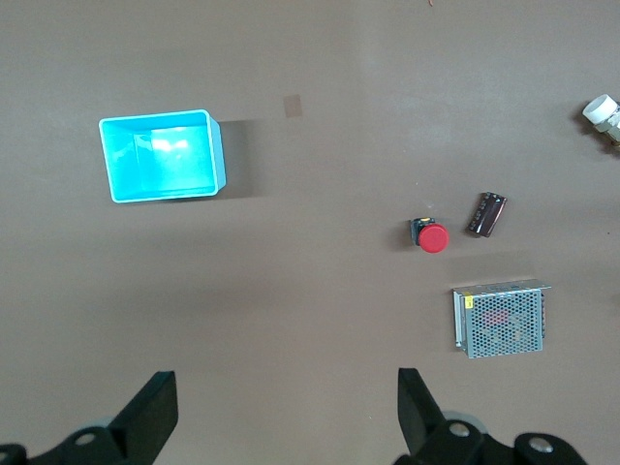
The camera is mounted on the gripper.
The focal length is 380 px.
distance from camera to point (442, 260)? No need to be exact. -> 0.57 m
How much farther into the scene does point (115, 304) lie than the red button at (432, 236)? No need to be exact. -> 0.11 m
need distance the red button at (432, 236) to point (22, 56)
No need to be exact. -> 0.63 m
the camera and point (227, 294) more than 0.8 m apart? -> nope
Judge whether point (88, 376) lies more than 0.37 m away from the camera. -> yep
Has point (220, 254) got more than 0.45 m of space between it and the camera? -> yep
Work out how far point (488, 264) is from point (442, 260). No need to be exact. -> 0.07 m
